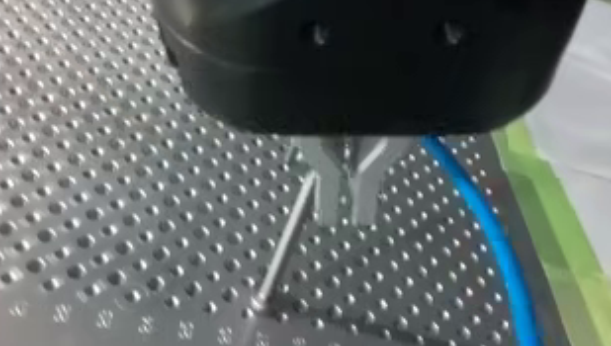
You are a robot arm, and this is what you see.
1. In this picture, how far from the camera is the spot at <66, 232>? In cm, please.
Maybe 32.6 centimeters.
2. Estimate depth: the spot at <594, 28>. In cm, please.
It's 80.5 centimeters away.
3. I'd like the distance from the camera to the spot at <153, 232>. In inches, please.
Roughly 13.5 inches from the viewpoint.
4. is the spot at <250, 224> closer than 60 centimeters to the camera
Yes
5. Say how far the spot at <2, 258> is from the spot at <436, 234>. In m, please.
That's roughly 0.263 meters.
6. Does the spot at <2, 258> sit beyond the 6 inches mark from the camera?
Yes
